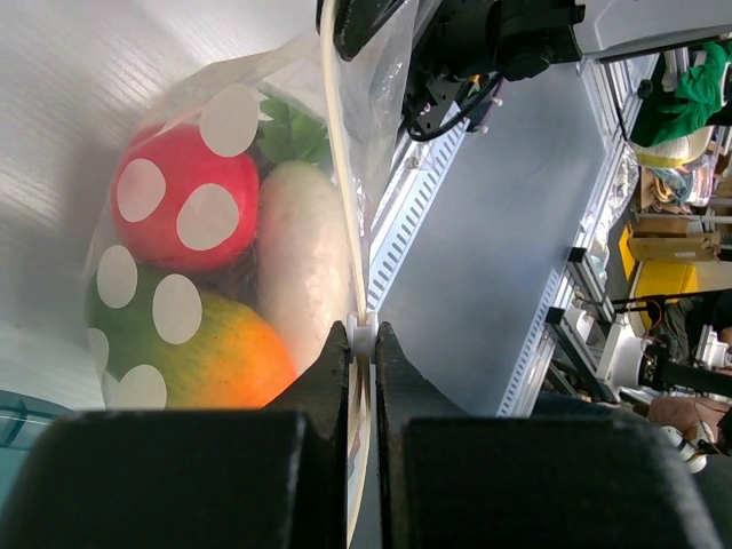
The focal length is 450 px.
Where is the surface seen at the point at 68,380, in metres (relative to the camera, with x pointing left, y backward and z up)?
(0.187, -0.275, -0.064)

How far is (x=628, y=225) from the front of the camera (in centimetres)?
375.8

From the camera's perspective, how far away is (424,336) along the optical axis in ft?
1.721

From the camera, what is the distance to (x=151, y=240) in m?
0.185

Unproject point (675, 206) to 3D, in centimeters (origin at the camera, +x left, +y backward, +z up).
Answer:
(-179.2, -259.5, 42.0)

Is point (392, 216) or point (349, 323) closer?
point (349, 323)

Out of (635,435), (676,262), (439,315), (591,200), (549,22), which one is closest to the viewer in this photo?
(635,435)

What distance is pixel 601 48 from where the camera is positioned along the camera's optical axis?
0.364 m

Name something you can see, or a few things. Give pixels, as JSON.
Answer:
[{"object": "zipper", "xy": [340, 175]}]

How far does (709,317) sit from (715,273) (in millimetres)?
1879

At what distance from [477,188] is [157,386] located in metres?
0.466

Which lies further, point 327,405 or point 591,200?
point 591,200

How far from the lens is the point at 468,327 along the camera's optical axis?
0.588m

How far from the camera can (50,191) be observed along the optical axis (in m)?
0.255

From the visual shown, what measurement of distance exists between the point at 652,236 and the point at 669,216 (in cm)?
23.0

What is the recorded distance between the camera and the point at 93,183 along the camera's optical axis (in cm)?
26.9

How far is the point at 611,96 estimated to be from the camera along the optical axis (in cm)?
83.9

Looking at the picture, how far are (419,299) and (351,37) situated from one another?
1.297 feet
